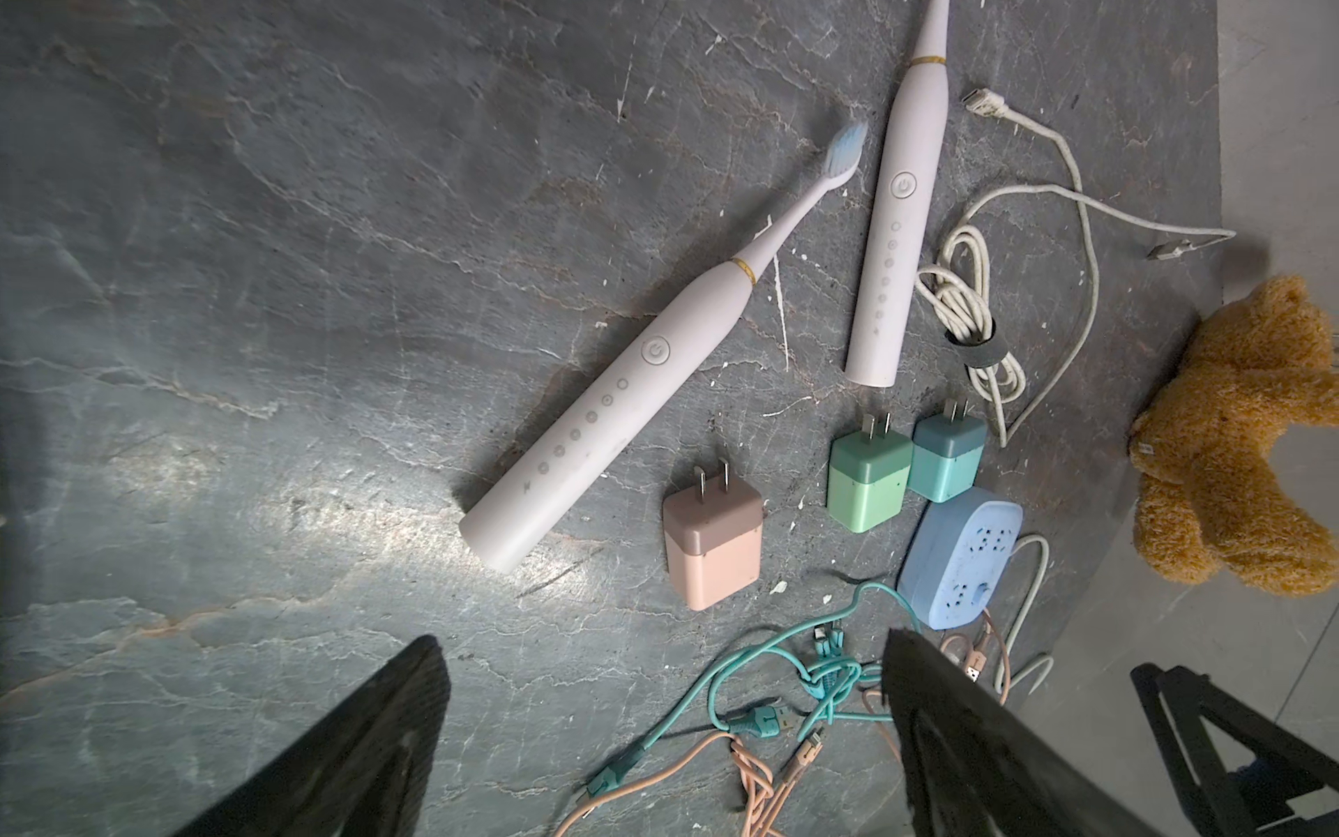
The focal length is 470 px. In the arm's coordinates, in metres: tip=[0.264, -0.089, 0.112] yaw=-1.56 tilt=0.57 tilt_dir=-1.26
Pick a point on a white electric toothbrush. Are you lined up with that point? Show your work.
White electric toothbrush: at (574, 451)
Spot straight below the gripper: (548, 496)
Gap right in the picture ≈ 0.011 m
Gap up in the picture ≈ 0.013 m
Picture right, in the arm's axes = (cos(yaw), sin(yaw)) = (cos(-1.56), sin(-1.56)) = (0.011, -1.000)
Picture up, in the arm's axes = (-sin(yaw), cos(yaw)) = (1.000, 0.011)
Move = gap right × picture right + gap up × picture up = 0.011 × (0.011, -1.000) + 0.013 × (1.000, 0.011) = (0.013, -0.011) m
Goal = tip + move = (0.264, -0.089) + (0.013, -0.011) = (0.277, -0.100) m
Distance to move = √(0.013² + (-0.011)²) = 0.017 m
Lined up (within 0.02 m)? 0.017 < 0.02, so yes
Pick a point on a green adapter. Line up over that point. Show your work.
Green adapter: at (872, 457)
Spot straight below the gripper: (548, 496)
Gap right in the picture ≈ 0.172 m
Gap up in the picture ≈ -0.027 m (as if seen from straight overhead; perspective puts the point's pixel above the landing spot)
Picture right, in the arm's axes = (cos(yaw), sin(yaw)) = (cos(-1.56), sin(-1.56)) = (0.011, -1.000)
Picture up, in the arm's axes = (-sin(yaw), cos(yaw)) = (1.000, 0.011)
Move = gap right × picture right + gap up × picture up = 0.172 × (0.011, -1.000) + (-0.027) × (1.000, 0.011) = (-0.025, -0.172) m
Goal = tip + move = (0.264, -0.089) + (-0.025, -0.172) = (0.239, -0.261) m
Distance to move = √((-0.025)² + (-0.172)²) = 0.174 m
Lined up to begin with (within 0.02 m)? 0.174 ≥ 0.02, so no
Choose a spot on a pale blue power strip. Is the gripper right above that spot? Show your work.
Pale blue power strip: at (964, 538)
Spot straight below the gripper: (548, 496)
Gap right in the picture ≈ 0.278 m
Gap up in the picture ≈ -0.107 m
Picture right, in the arm's axes = (cos(yaw), sin(yaw)) = (cos(-1.56), sin(-1.56)) = (0.011, -1.000)
Picture up, in the arm's axes = (-sin(yaw), cos(yaw)) = (1.000, 0.011)
Move = gap right × picture right + gap up × picture up = 0.278 × (0.011, -1.000) + (-0.107) × (1.000, 0.011) = (-0.104, -0.279) m
Goal = tip + move = (0.264, -0.089) + (-0.104, -0.279) = (0.160, -0.368) m
Distance to move = √((-0.104)² + (-0.279)²) = 0.298 m
Lined up (within 0.02 m)? 0.298 ≥ 0.02, so no
